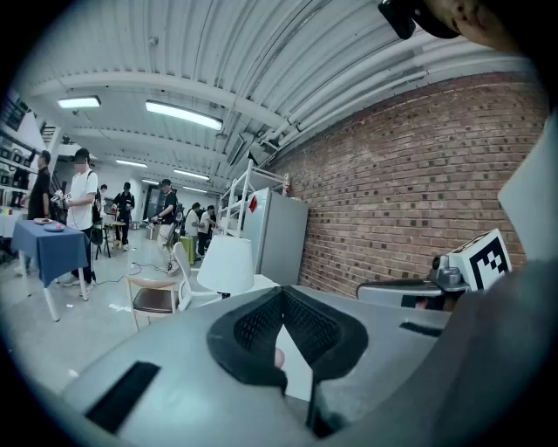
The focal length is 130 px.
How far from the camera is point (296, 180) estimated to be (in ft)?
6.222

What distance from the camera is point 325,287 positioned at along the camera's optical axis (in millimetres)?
1207

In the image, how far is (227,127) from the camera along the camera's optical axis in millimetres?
2189

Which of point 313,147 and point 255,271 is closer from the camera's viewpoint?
point 255,271

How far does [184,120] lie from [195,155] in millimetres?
1567

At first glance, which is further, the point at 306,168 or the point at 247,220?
the point at 306,168

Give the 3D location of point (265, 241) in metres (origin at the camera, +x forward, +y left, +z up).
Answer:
(1.202, 0.138, -0.186)

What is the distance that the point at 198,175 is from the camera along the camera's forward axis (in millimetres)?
4083

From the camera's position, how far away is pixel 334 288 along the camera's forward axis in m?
1.126

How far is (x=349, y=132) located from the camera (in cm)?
121.9

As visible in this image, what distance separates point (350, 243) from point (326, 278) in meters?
0.433

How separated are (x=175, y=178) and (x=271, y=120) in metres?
5.070

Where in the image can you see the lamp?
(226, 264)

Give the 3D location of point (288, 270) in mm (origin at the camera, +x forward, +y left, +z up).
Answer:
(1366, -83, -527)

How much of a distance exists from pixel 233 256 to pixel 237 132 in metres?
2.830

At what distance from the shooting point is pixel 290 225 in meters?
1.363

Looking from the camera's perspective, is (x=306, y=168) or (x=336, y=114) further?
(x=306, y=168)

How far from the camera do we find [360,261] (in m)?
0.982
